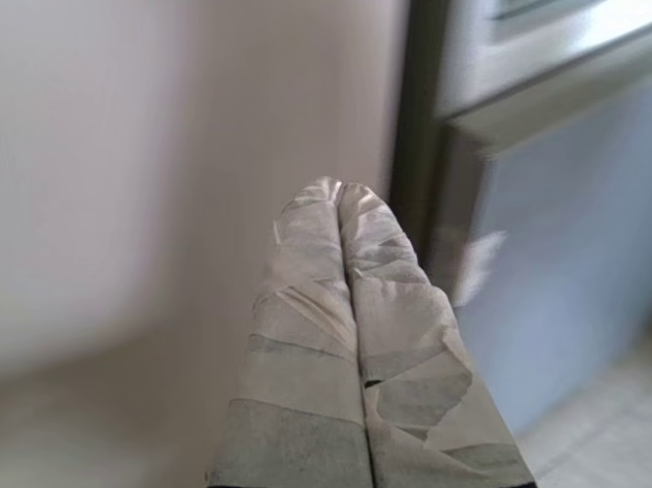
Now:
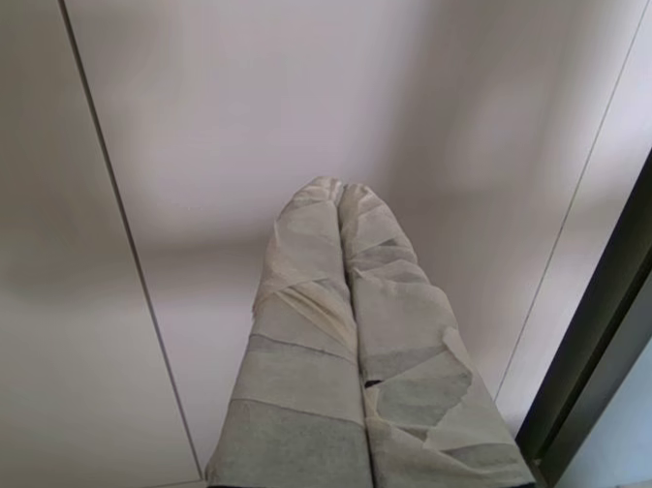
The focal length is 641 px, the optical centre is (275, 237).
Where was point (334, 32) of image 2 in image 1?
out of view
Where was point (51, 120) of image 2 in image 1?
out of view
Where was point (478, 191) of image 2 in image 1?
[221, 291]
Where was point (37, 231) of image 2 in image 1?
out of view
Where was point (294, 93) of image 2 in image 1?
out of view
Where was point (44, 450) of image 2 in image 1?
out of view
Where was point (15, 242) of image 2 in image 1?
out of view
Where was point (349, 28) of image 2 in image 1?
out of view
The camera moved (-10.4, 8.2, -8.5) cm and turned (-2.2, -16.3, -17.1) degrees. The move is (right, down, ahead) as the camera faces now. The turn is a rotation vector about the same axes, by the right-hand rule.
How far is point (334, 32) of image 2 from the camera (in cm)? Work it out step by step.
Match in image 1: out of view, so can't triangulate
Estimated depth ≈ 50.2 cm
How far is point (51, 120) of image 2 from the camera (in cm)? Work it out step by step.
Match in image 1: out of view, so can't triangulate
Estimated depth ≈ 52.0 cm
